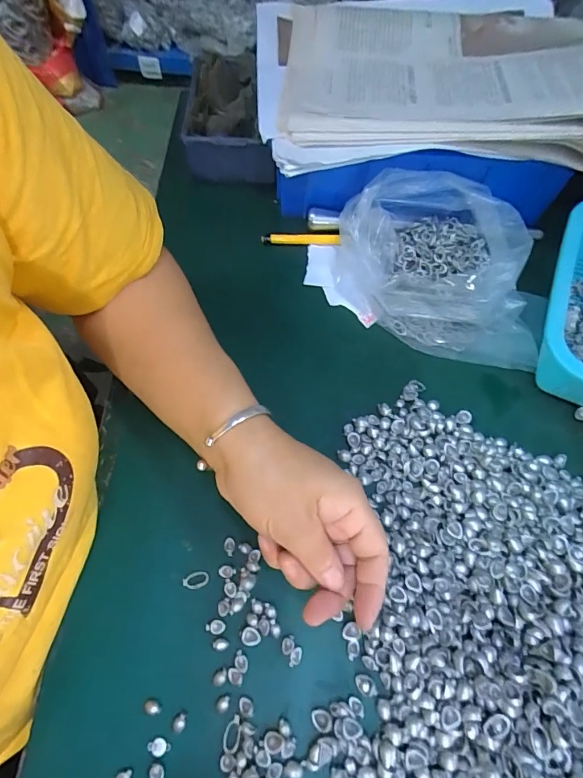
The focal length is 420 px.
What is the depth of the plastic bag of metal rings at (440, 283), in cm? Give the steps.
Endpoints: (336, 250), (532, 250)
Physical size ≈ 17.3 cm
Apparent size = 532 - 336 = 196 px
Distance = focal length × physical size / apparent size = 420 × 17.3 / 196 = 37.1 cm
